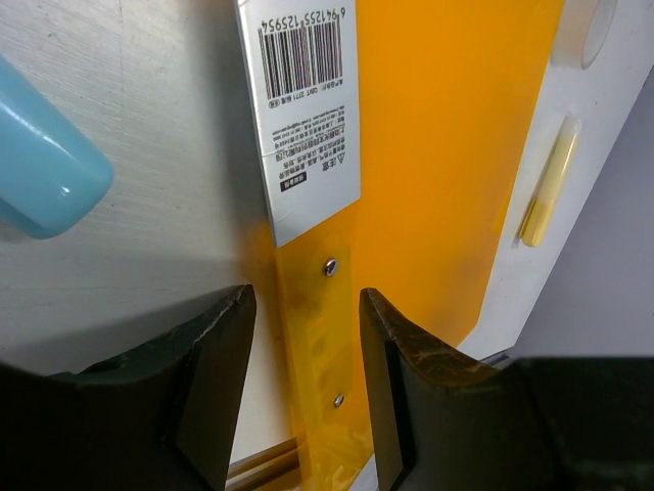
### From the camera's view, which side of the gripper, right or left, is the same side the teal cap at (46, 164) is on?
left

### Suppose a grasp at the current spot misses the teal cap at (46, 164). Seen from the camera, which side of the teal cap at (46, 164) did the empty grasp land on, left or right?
right

